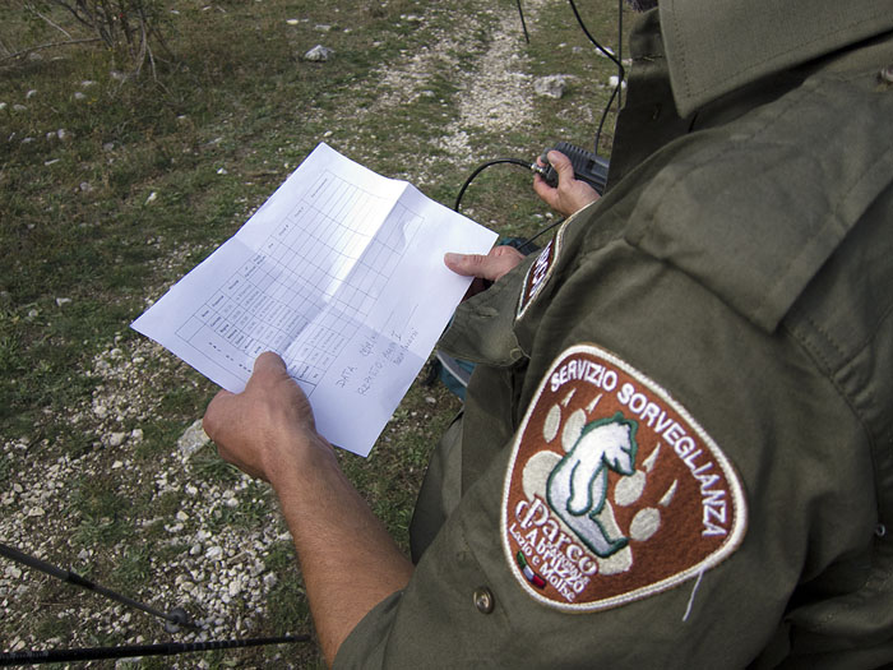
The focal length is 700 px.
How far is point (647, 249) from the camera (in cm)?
27.8
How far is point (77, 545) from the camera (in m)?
0.751
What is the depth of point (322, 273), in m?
0.534
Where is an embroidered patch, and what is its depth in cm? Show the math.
Position in the image: (614, 488)
Endpoints: (578, 345), (642, 597)
Size in the image = √((642 - 578)² + (597 - 345)²) = 260 px
Real size ≈ 10.7 cm
Distance = focal length × real size / size in the image = 700 × 10.7 / 260 = 28.8 cm
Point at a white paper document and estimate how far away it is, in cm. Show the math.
Position in the image: (325, 292)
Endpoints: (172, 351), (489, 231)
Size in the image = √((489 - 172)² + (351 - 231)²) = 339 px
Real size ≈ 25.5 cm
Distance = focal length × real size / size in the image = 700 × 25.5 / 339 = 52.7 cm
